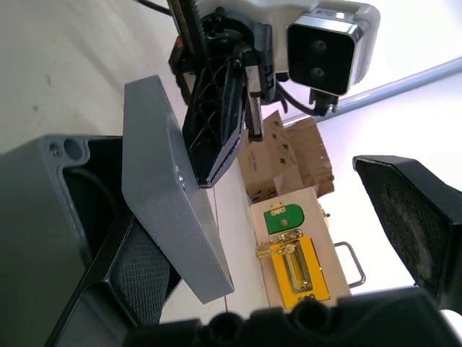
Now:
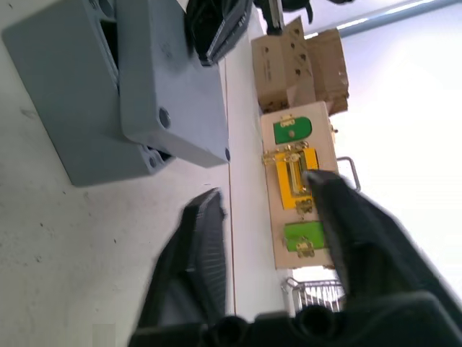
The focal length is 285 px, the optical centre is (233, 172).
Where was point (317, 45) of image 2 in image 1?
[297, 133]
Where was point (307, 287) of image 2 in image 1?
out of view
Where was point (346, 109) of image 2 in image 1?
[332, 190]
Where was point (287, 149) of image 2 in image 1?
[281, 239]
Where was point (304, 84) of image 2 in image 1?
[290, 171]
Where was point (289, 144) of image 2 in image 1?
[282, 234]
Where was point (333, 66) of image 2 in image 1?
[314, 151]
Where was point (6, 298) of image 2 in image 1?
out of view
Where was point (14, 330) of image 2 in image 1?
out of view
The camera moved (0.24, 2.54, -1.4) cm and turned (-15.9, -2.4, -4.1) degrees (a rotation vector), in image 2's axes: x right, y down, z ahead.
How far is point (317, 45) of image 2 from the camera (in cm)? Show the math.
Match in image 1: (297, 133)
Lens distortion: small
Without the rotation = (297, 133) rotated by (15.9, 2.4, 4.1) degrees = (321, 52)
Disparity in y = 52 - 45 = 7 px, too small to triangulate
Estimated depth ≈ 70.3 cm
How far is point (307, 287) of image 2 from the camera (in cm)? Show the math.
Match in image 1: out of view, so can't triangulate
Estimated depth ≈ 48.1 cm
